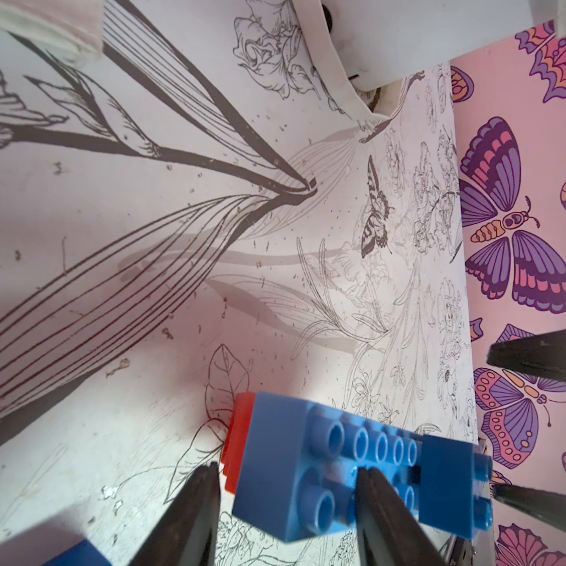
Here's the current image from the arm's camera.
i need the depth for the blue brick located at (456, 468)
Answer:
13.3 cm
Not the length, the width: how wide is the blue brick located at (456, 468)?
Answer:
2.6 cm
